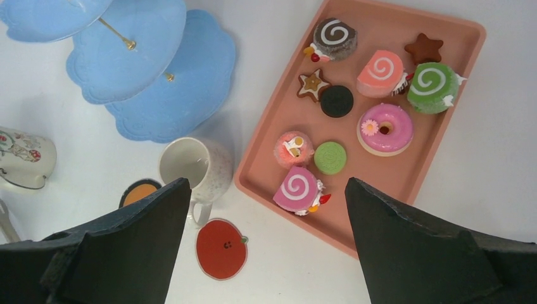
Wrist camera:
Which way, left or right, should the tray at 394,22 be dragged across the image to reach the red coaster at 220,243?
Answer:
left
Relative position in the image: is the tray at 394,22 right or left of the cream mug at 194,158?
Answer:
right
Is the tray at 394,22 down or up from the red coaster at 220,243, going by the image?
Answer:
up
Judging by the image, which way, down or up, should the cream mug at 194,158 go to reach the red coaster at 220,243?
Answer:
down
